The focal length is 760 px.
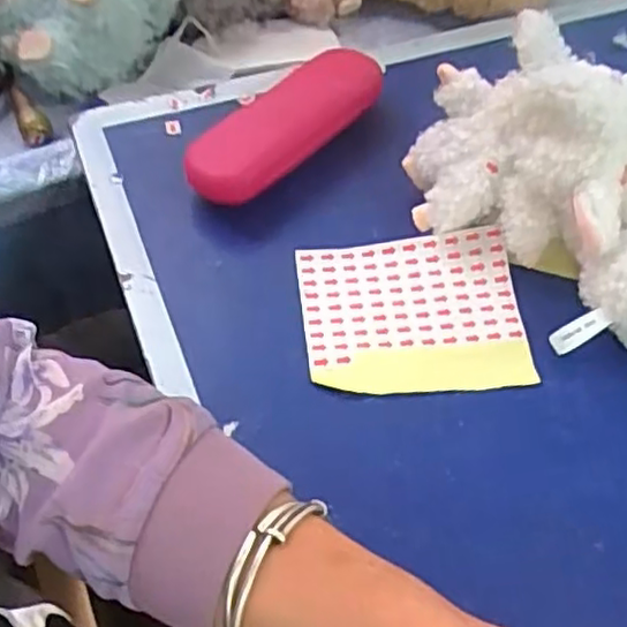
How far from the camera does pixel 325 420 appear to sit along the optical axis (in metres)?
0.39

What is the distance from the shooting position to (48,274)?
58.3cm

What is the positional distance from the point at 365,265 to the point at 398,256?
20 mm

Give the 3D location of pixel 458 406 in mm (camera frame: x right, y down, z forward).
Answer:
(76, 49, 397)

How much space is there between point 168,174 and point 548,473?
0.29 m

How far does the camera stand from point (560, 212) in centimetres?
42.5

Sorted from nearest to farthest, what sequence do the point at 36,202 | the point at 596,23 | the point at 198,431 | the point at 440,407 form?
1. the point at 198,431
2. the point at 440,407
3. the point at 36,202
4. the point at 596,23

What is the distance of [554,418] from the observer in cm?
39.6

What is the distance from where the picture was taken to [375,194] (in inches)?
18.73

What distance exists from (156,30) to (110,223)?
0.19m

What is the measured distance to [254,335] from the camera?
418 mm

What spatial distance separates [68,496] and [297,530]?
3.63 inches

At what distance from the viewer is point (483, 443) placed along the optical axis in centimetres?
38.6

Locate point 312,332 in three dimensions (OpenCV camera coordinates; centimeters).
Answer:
(0.0, 1.1, 41.9)

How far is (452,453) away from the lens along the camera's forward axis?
381mm

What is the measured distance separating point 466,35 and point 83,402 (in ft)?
1.38

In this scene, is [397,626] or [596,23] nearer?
[397,626]

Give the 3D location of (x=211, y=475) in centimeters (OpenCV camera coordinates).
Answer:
(-4.2, 6.6, 30.6)

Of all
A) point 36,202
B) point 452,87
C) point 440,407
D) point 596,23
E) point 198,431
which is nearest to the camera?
point 198,431

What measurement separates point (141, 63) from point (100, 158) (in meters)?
0.13

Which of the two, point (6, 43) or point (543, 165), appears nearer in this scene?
point (543, 165)

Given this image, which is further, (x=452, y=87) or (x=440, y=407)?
(x=452, y=87)

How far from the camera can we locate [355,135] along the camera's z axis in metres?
0.51
